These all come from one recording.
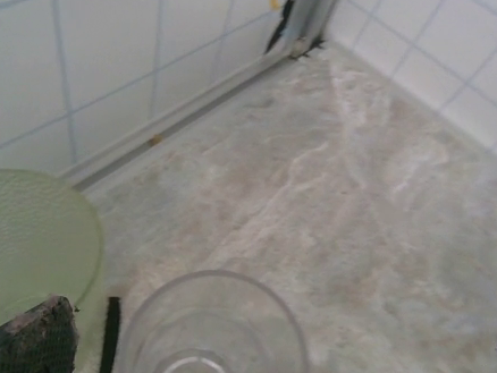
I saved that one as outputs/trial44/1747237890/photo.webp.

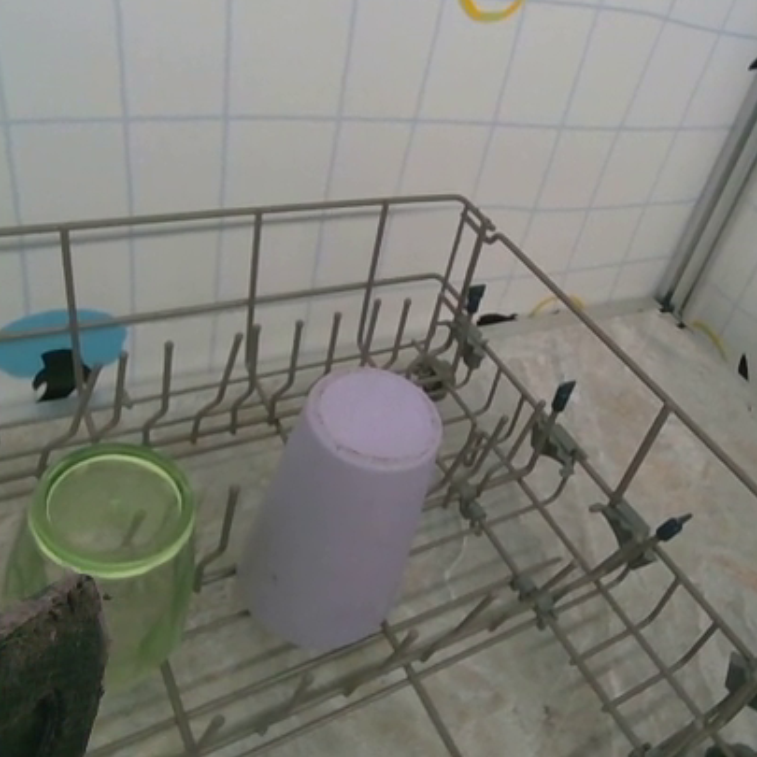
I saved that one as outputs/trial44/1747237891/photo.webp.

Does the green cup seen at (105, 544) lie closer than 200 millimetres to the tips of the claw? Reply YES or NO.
NO
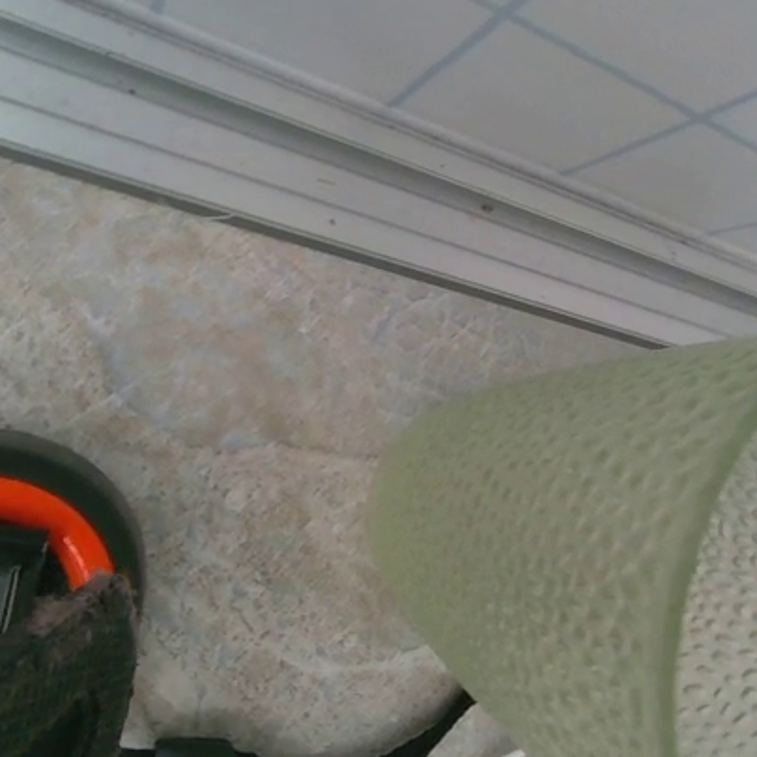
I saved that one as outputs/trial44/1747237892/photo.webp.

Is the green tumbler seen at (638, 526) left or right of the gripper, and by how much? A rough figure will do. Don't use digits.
twenty millimetres right
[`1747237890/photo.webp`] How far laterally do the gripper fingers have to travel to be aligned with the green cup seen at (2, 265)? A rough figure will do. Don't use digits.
one hundred thirty-seven millimetres left
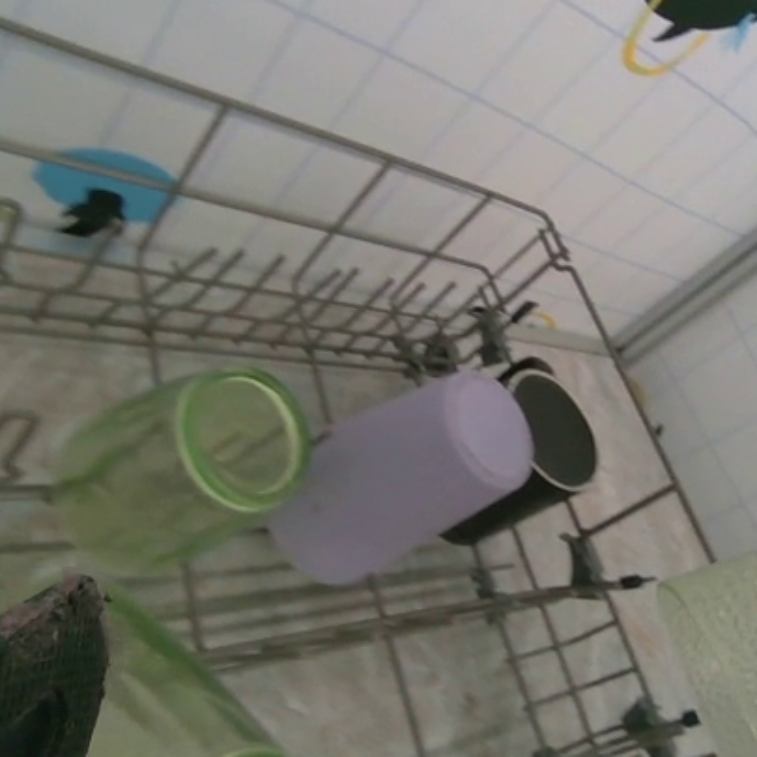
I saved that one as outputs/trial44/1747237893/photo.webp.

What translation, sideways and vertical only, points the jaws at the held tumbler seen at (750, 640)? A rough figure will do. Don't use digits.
seventy-eight millimetres right / eighty millimetres down
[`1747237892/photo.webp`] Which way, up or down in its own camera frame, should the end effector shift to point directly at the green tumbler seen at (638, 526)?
up
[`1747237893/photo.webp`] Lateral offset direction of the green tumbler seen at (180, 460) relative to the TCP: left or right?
left
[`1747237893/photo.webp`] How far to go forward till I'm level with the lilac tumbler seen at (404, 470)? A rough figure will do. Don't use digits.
two hundred six millimetres
